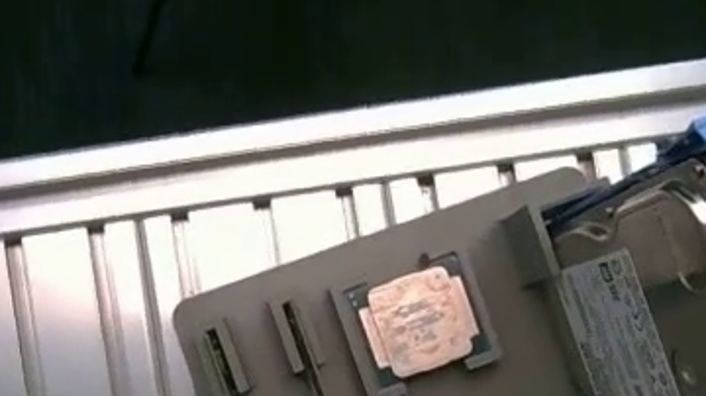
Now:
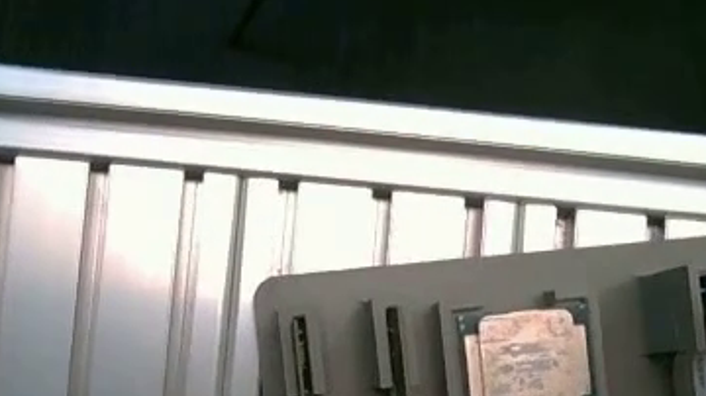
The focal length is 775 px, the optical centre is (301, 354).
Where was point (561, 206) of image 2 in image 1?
[420, 176]
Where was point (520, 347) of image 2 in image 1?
[408, 308]
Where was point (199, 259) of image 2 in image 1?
[118, 300]
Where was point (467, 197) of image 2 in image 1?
[336, 188]
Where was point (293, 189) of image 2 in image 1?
[184, 219]
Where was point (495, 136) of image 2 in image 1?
[348, 129]
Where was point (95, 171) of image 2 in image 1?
[10, 246]
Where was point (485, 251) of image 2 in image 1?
[363, 231]
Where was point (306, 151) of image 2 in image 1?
[188, 183]
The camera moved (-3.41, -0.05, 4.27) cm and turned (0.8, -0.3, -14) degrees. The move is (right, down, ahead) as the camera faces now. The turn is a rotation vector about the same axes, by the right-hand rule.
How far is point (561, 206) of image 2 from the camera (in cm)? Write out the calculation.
Match in image 1: (420, 176)
Lens distortion: small
Without the rotation = (420, 176) rotated by (-0.8, 0.3, 14) degrees = (462, 222)
Parallax in x = 462 − 561 = -99 px
Pixels from centre = 462 − 301 = 161 px
Depth = (focal length × move right − pixels from centre × move ahead) / parallax = (775 × (-3.41) − 161 × 4.27) / (-99) = (-2642.75 − 687.47) / (-99) = -3330.22 / (-99) = 33.6 cm
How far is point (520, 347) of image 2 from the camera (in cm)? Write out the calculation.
Match in image 1: (408, 308)
Lens distortion: small
Without the rotation = (408, 308) rotated by (-0.8, 0.3, 14) degrees = (419, 346)
Parallax in x = 419 − 520 = -101 px
Pixels from centre = 419 − 301 = 118 px
Depth = (focal length × move right − pixels from centre × move ahead) / parallax = (775 × (-3.41) − 118 × 4.27) / (-101) = (-2642.75 − 503.86) / (-101) = -3146.61 / (-101) = 31.2 cm
